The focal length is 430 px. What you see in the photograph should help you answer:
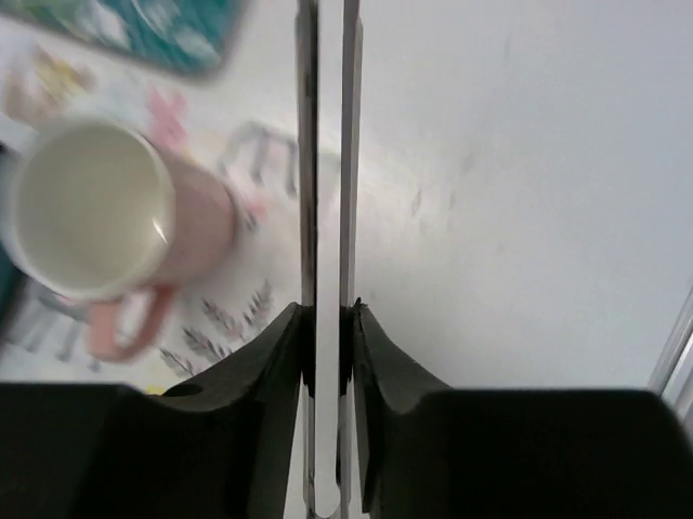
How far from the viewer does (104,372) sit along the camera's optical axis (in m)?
0.308

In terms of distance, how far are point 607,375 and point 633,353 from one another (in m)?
0.023

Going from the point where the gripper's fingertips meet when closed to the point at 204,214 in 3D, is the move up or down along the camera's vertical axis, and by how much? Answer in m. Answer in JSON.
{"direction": "up", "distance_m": 0.045}

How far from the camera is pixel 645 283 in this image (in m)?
0.279

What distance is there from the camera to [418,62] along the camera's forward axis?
0.286m

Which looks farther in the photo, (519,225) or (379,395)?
(519,225)

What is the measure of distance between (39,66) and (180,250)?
0.219m

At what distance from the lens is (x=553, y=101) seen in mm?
281

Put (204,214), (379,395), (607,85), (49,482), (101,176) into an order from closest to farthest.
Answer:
1. (49,482)
2. (379,395)
3. (101,176)
4. (204,214)
5. (607,85)

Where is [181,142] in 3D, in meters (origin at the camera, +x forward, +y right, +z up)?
(0.298, -0.117, 0.088)

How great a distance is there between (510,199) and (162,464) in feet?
0.916

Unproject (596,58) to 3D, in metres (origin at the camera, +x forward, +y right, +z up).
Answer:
(0.278, 0.165, 0.138)

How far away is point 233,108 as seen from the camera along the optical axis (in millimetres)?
295

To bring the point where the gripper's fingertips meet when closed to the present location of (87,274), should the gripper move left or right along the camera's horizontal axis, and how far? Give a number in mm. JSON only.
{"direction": "left", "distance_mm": 116}

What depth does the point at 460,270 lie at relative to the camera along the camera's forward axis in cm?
28.8

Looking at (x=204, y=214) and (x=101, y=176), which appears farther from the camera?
(x=204, y=214)

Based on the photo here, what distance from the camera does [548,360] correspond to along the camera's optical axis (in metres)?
0.285

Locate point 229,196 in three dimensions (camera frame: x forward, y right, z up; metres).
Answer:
(0.292, -0.081, 0.048)

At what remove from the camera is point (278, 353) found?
0.333 feet

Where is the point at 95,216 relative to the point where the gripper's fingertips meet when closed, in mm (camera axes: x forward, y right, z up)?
(53, -115, 40)

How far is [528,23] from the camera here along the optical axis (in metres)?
0.280

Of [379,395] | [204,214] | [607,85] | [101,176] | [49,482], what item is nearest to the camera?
[49,482]

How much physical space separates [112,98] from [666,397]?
1.438ft

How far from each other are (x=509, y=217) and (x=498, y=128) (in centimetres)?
6.1

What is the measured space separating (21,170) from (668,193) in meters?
0.372

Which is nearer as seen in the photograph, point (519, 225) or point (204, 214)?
point (204, 214)

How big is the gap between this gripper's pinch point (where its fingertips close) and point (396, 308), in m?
0.148
